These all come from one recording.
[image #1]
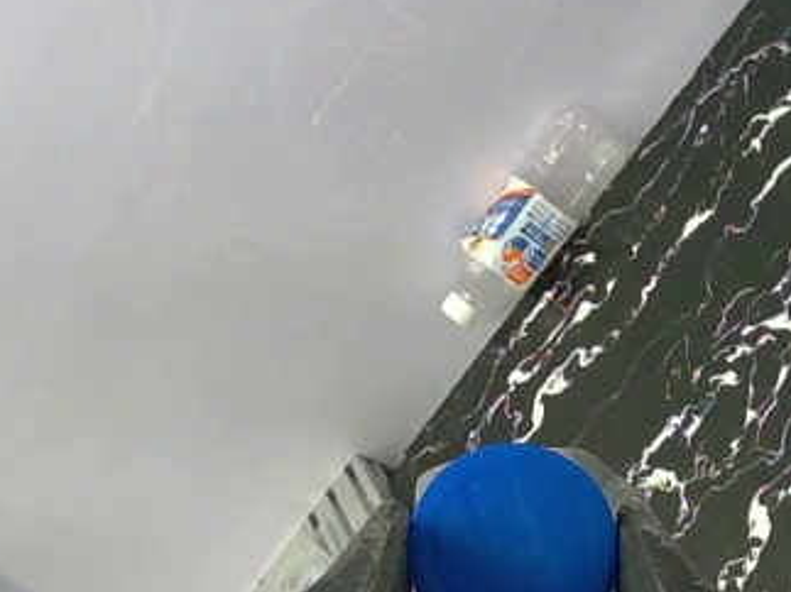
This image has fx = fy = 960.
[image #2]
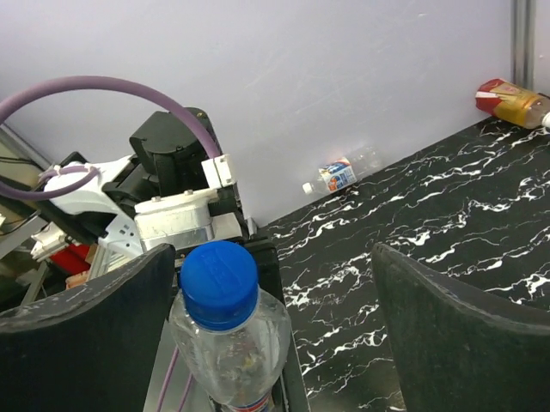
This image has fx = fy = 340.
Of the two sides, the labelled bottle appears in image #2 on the right.
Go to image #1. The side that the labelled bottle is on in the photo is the right.
